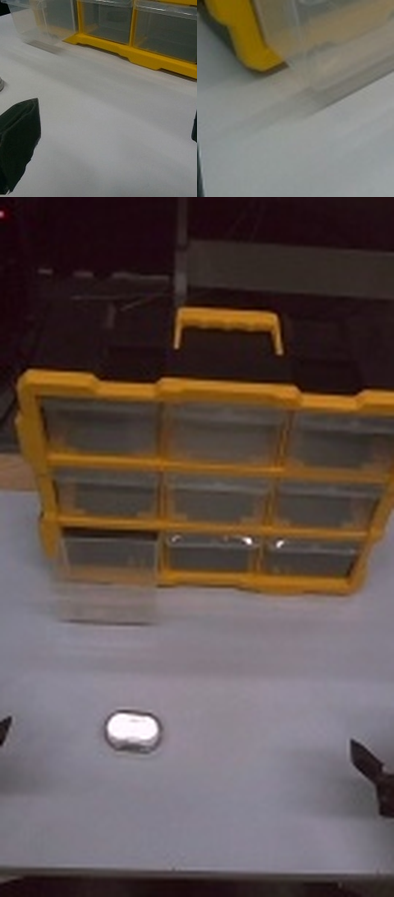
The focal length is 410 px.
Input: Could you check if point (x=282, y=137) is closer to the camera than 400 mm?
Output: Yes
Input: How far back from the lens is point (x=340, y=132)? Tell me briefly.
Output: Roughly 270 mm.
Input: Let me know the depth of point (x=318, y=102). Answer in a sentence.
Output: It's roughly 298 mm from the lens.
